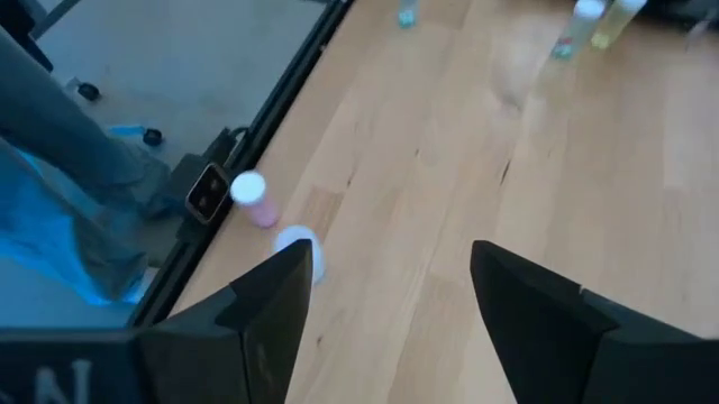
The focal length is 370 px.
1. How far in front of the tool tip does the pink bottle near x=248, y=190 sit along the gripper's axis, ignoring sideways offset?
0.172 m.
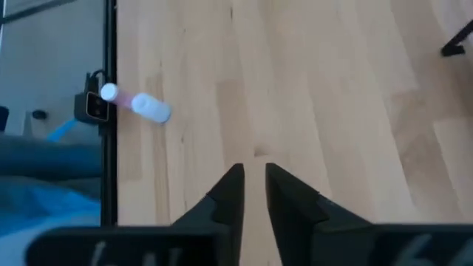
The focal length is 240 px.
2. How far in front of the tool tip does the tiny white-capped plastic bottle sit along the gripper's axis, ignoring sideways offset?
0.255 m.
